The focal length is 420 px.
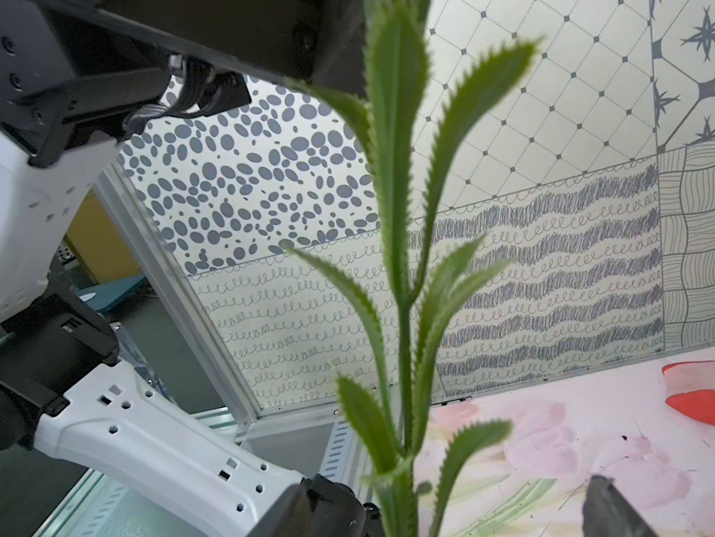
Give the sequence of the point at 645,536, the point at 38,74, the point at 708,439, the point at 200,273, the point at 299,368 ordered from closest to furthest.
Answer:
1. the point at 645,536
2. the point at 38,74
3. the point at 708,439
4. the point at 200,273
5. the point at 299,368

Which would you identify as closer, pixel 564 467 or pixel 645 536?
pixel 645 536

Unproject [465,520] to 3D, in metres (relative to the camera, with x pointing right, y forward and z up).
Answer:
(0.123, 0.461, -0.263)

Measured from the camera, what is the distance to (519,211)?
1.724ft

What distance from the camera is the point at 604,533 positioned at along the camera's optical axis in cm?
7.5

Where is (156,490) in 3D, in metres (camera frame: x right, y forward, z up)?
(-0.146, 0.358, -0.157)

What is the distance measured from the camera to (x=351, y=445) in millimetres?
630

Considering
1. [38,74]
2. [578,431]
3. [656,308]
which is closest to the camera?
[38,74]

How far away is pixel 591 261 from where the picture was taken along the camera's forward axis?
53.2 centimetres

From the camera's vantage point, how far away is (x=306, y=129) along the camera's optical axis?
545 millimetres

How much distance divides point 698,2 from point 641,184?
19.0cm

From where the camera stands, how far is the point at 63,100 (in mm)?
209

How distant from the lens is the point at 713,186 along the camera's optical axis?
454mm

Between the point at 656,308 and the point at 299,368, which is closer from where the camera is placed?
the point at 656,308

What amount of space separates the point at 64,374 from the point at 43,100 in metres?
0.22

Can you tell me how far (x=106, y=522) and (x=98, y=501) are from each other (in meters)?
0.06

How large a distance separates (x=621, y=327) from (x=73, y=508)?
894 mm

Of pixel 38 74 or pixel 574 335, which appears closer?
pixel 38 74

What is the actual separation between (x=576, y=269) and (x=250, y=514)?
0.47 m

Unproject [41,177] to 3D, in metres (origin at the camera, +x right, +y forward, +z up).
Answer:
(-0.154, 0.247, 0.043)

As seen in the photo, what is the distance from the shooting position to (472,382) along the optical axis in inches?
26.28

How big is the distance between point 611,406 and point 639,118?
0.34 m

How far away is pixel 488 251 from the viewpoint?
560mm
